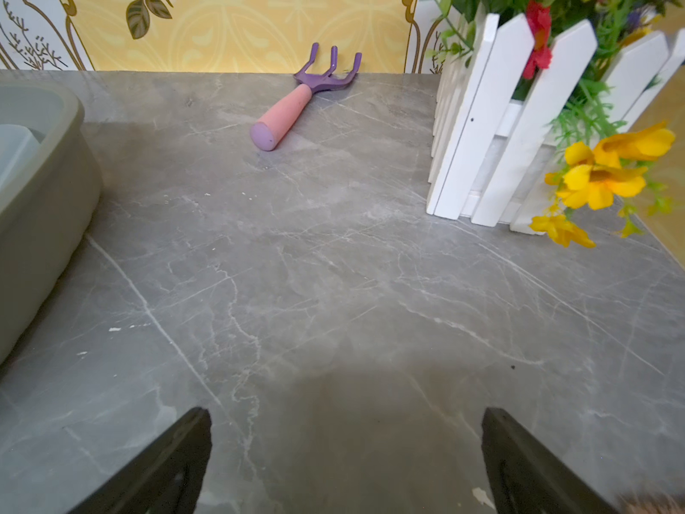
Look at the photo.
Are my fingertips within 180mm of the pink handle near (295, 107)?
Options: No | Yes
No

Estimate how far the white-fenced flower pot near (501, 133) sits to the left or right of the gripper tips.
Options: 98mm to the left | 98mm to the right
98mm to the right

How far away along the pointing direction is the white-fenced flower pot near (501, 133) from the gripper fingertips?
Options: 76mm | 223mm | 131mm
131mm

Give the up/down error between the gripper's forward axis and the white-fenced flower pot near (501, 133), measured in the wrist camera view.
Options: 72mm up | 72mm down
72mm up

